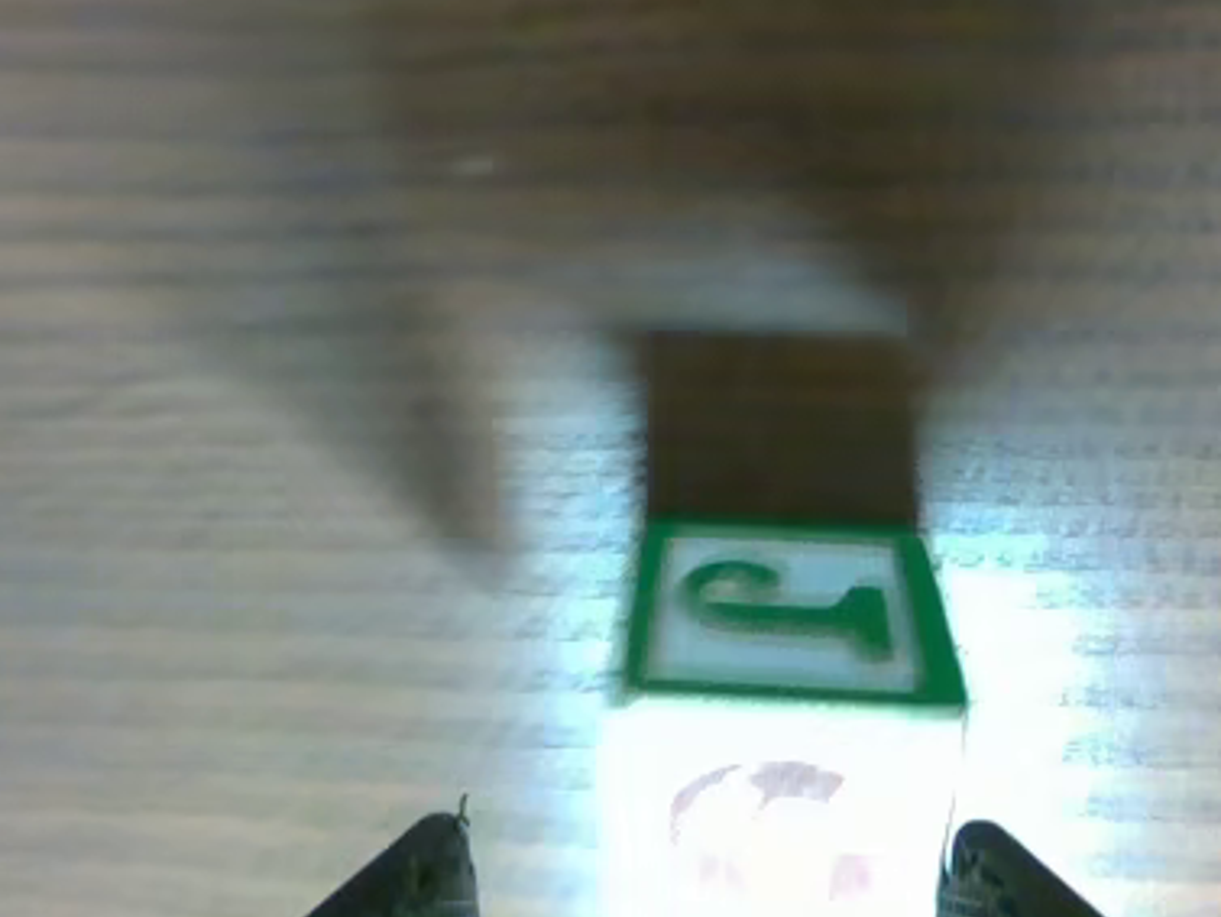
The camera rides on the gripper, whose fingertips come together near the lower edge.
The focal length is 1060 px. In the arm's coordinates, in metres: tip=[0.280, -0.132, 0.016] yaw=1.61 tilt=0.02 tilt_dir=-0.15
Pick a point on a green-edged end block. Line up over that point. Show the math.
Green-edged end block: pixel (782, 610)
Going straight down, the gripper lands at: (698, 873)
Offset right in the image ≈ 0.007 m
Offset up in the image ≈ 0.022 m
Image right, in the arm's axes = (cos(yaw), sin(yaw)) = (cos(1.61), sin(1.61)) = (-0.039, 0.999)
Image up, in the arm's axes = (-sin(yaw), cos(yaw)) = (-0.999, -0.039)
Move = offset right * image right + offset up * image up = 0.007 * (-0.039, 0.999) + 0.022 * (-0.999, -0.039) = (-0.022, 0.006) m
Goal = tip + move = (0.280, -0.132) + (-0.022, 0.006) = (0.258, -0.126) m
Length of the move = sqrt((-0.022)^2 + 0.006^2) = 0.023 m
Lined up before the move (within 0.02 m)? 0.023 >= 0.02, so no
